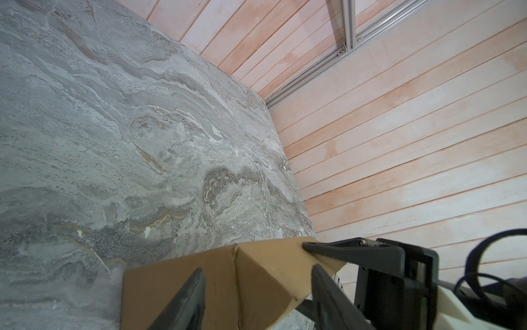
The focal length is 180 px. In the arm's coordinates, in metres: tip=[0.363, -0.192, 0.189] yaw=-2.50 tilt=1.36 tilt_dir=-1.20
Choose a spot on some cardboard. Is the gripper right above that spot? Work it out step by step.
Cardboard: at (257, 274)
Where the gripper would land: (113, 311)
Gap right in the picture ≈ 0.017 m
Gap up in the picture ≈ 0.006 m
Picture right, in the arm's axes = (cos(yaw), sin(yaw)) = (cos(-2.50), sin(-2.50)) = (-0.801, -0.598)
Picture up, in the arm's axes = (-sin(yaw), cos(yaw)) = (0.598, -0.801)
Move = gap right × picture right + gap up × picture up = 0.017 × (-0.801, -0.598) + 0.006 × (0.598, -0.801) = (-0.010, -0.015) m
Target = tip + move = (0.363, -0.192) + (-0.010, -0.015) = (0.353, -0.207) m
Distance to move = √((-0.010)² + (-0.015)²) = 0.018 m
Lined up (within 0.02 m)? 0.018 < 0.02, so yes
